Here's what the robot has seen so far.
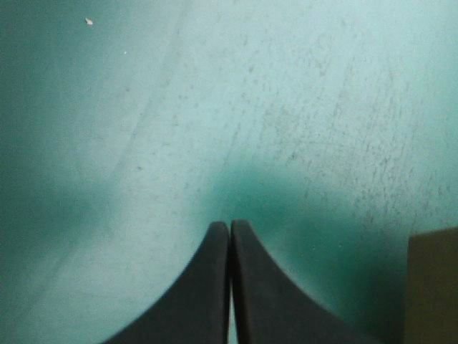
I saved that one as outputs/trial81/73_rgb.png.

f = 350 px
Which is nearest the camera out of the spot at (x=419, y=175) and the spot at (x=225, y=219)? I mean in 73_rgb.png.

The spot at (x=225, y=219).

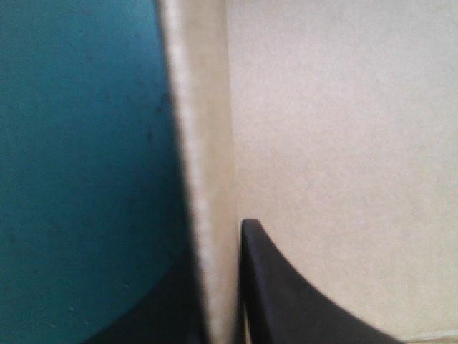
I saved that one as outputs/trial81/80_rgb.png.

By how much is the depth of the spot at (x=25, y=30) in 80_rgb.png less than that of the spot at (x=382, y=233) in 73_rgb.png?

19.4cm.

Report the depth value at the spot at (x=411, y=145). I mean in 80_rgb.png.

18.0cm.

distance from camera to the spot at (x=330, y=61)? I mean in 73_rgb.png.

32.4cm.

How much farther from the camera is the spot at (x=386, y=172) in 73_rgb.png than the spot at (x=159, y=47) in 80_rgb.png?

19.6cm.

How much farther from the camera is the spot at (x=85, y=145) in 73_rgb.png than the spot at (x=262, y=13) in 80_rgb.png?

5.9cm.

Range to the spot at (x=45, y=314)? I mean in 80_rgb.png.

18.2cm.

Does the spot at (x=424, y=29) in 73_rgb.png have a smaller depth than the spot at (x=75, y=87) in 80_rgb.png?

No.

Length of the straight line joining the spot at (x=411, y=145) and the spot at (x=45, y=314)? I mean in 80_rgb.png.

20.5cm.

